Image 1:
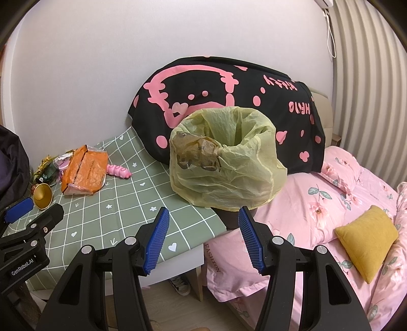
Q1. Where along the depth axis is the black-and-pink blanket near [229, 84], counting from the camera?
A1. approx. 17.5 inches

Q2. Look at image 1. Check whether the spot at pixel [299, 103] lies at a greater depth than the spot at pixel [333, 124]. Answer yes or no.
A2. no

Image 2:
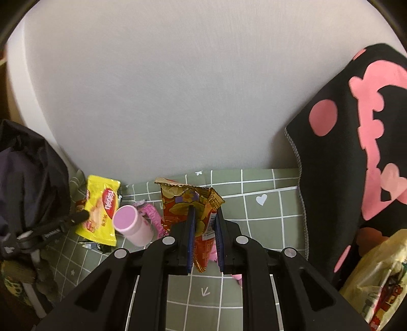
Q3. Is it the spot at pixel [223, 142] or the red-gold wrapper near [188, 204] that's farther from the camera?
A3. the spot at pixel [223, 142]

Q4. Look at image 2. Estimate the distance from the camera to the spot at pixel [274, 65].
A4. approx. 5.0 inches

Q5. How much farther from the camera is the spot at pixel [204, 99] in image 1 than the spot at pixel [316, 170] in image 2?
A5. 11.5 inches

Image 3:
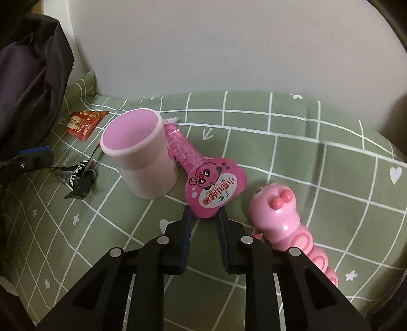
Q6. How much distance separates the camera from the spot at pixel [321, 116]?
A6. approx. 3.5 inches

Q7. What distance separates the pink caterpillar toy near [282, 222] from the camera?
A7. approx. 3.1 inches

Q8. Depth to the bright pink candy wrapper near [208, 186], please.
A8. approx. 4.1 inches

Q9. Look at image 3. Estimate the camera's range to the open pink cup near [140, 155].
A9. approx. 3.3 inches

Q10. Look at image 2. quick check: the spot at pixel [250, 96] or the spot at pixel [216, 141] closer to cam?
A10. the spot at pixel [250, 96]

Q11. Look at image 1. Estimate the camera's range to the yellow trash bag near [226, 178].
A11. approx. 9.6 inches

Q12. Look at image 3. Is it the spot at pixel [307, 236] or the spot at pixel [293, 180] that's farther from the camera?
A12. the spot at pixel [293, 180]

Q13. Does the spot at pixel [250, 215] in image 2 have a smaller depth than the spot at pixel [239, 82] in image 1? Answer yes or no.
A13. yes

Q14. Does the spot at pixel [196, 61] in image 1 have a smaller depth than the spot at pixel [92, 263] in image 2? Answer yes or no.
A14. no

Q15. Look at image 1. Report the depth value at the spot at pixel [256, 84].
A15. approx. 19.8 inches

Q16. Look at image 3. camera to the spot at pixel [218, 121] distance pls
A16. approx. 5.3 inches

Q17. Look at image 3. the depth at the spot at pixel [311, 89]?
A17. approx. 3.9 inches

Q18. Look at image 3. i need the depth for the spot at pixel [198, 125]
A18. approx. 5.6 inches

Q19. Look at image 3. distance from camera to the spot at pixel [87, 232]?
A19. approx. 4.1 inches

